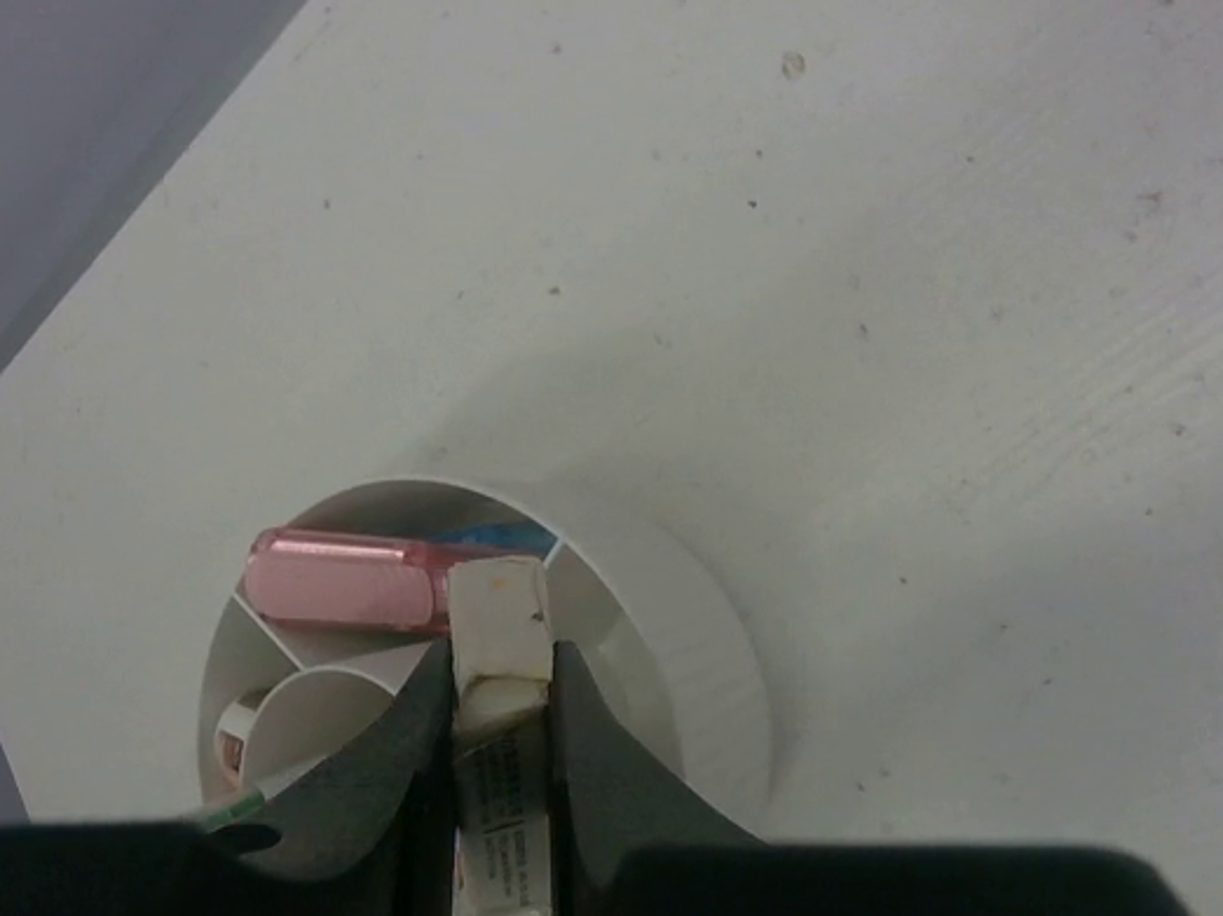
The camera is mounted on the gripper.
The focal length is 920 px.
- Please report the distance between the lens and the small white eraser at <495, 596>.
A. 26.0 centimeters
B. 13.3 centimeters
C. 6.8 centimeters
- B. 13.3 centimeters
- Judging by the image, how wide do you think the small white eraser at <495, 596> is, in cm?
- 1.3 centimeters
